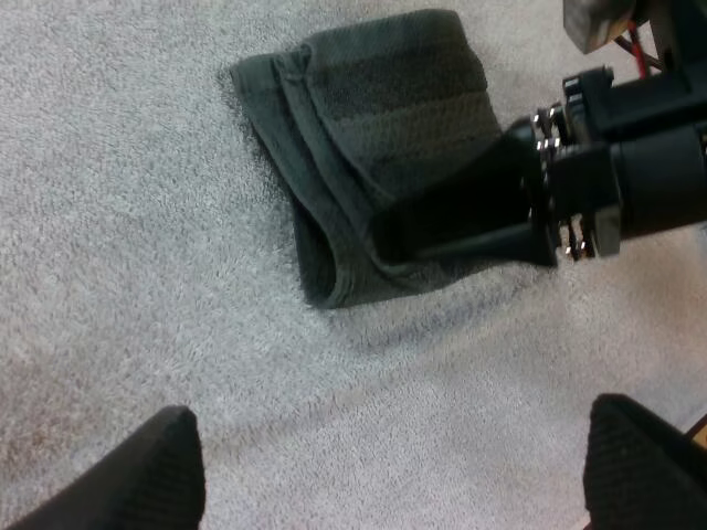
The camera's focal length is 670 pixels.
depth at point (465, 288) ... 386 millimeters
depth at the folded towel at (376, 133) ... 347 millimeters
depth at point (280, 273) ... 325 millimeters
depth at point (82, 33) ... 297 millimeters
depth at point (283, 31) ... 354 millimeters
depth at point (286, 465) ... 308 millimeters
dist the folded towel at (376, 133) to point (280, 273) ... 89 millimeters
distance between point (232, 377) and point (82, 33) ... 165 millimeters
